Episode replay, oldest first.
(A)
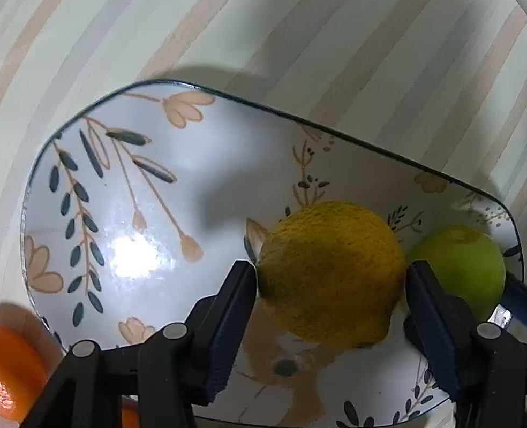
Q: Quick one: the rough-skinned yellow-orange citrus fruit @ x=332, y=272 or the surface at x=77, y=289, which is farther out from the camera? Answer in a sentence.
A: From the camera's viewpoint, the farther of the surface at x=77, y=289 and the rough-skinned yellow-orange citrus fruit @ x=332, y=272 is the surface at x=77, y=289.
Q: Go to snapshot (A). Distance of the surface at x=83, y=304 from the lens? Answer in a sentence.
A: Relative to the camera, the surface at x=83, y=304 sits at a depth of 14.8 cm.
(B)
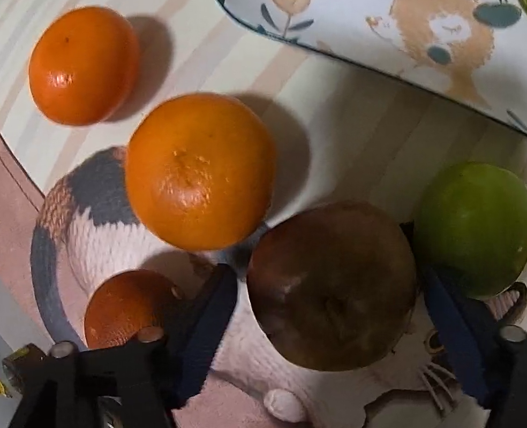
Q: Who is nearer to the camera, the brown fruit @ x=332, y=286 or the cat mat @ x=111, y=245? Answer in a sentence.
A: Of the brown fruit @ x=332, y=286 and the cat mat @ x=111, y=245, the one in front from the camera's view is the brown fruit.
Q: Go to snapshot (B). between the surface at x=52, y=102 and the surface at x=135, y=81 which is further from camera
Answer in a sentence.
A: Seen from the camera, of the surface at x=52, y=102 and the surface at x=135, y=81 the further one is the surface at x=135, y=81.
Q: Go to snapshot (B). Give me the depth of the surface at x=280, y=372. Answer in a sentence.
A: The range from the camera to the surface at x=280, y=372 is 16.3 cm.
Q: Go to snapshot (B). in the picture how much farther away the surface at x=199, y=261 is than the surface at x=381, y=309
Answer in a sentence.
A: Along the viewing axis, the surface at x=199, y=261 lies beyond the surface at x=381, y=309 by 6.3 cm.
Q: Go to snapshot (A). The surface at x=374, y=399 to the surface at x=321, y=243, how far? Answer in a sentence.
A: The 3D distance between the surface at x=374, y=399 and the surface at x=321, y=243 comes to 14.0 cm.
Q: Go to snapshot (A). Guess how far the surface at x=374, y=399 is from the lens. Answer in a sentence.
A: The surface at x=374, y=399 sits 17.8 cm from the camera.
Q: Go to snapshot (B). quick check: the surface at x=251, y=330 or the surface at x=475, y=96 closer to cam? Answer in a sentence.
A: For the surface at x=251, y=330 versus the surface at x=475, y=96, closer to the camera is the surface at x=475, y=96.
